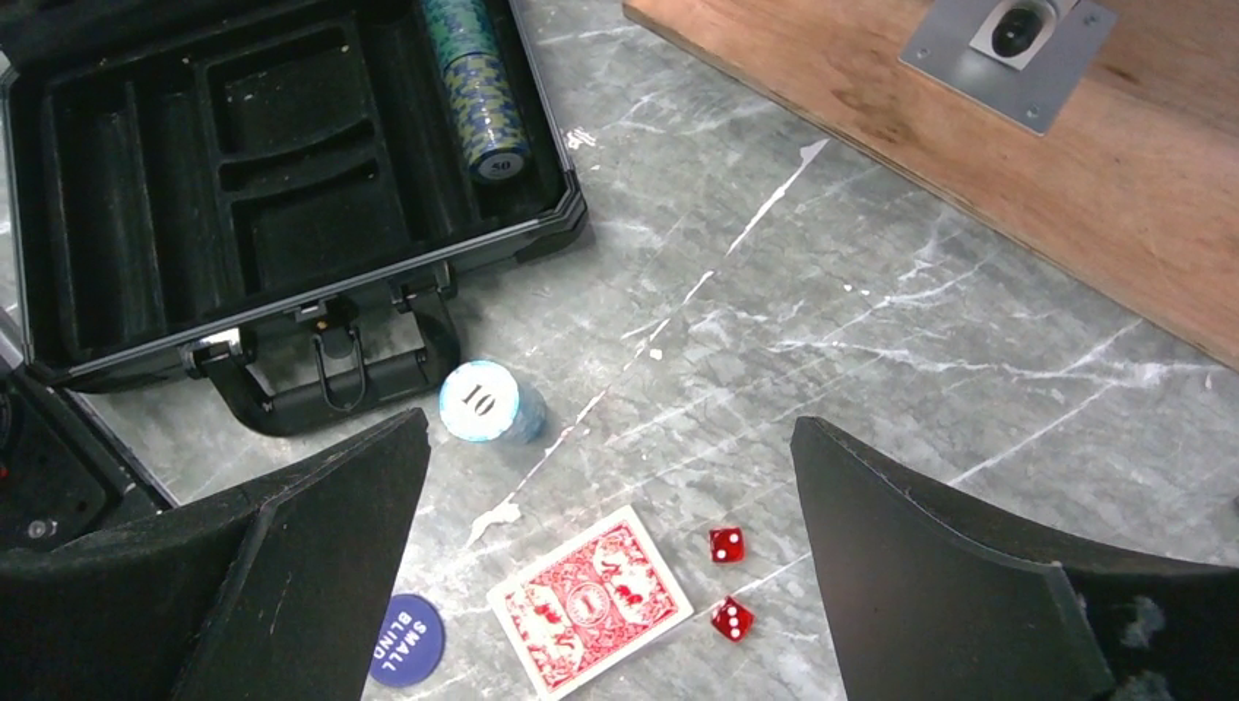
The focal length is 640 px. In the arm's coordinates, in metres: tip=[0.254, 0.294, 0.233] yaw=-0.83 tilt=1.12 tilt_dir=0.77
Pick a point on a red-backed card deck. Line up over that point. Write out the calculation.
Red-backed card deck: pixel (595, 599)
Spot straight below the gripper: (652, 474)
Gap right in the picture ≈ -0.030 m
Gap up in the picture ≈ -0.066 m
Picture right, in the arm's axes = (cos(yaw), sin(yaw)) = (cos(-0.83), sin(-0.83)) = (0.675, -0.738)
Picture up, in the arm's axes = (-sin(yaw), cos(yaw)) = (0.738, 0.675)
Move = gap right × picture right + gap up × picture up = -0.030 × (0.675, -0.738) + (-0.066) × (0.738, 0.675) = (-0.069, -0.022) m
New position = tip + move = (0.254, 0.294) + (-0.069, -0.022) = (0.185, 0.272) m
Distance to move = √((-0.069)² + (-0.022)²) = 0.072 m
Lined up before moving (within 0.02 m)? 0.072 ≥ 0.02, so no
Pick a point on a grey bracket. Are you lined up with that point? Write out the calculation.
Grey bracket: pixel (1026, 88)
Spot straight below the gripper: (652, 474)
Gap right in the picture ≈ 0.233 m
Gap up in the picture ≈ 0.229 m
Picture right, in the arm's axes = (cos(yaw), sin(yaw)) = (cos(-0.83), sin(-0.83)) = (0.675, -0.738)
Picture up, in the arm's axes = (-sin(yaw), cos(yaw)) = (0.738, 0.675)
Move = gap right × picture right + gap up × picture up = 0.233 × (0.675, -0.738) + 0.229 × (0.738, 0.675) = (0.326, -0.017) m
New position = tip + move = (0.254, 0.294) + (0.326, -0.017) = (0.580, 0.277) m
Distance to move = √(0.326² + (-0.017)²) = 0.326 m
Lined up (within 0.02 m)? 0.326 ≥ 0.02, so no
